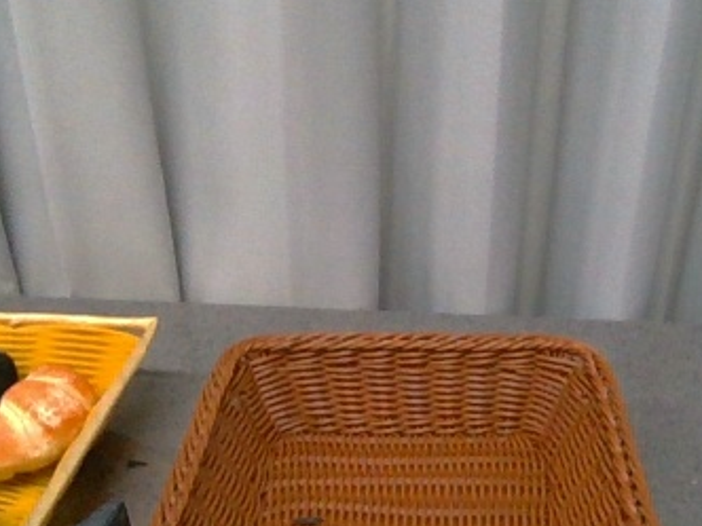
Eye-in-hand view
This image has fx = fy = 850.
Relative to pixel 170,510, how far back does pixel 576,53 sit (cm)? Digits only.
24.7
Estimate the camera's range to pixel 489,81. Answer in cm. Digits only.
63.6
Need the closer of pixel 618,239 and pixel 356,482 to the camera.
pixel 356,482
distance camera pixel 483,330
Answer in cm. Digits only.
70.2
What's the depth of pixel 149,235 in this frame (cm)? Digits only.
71.5
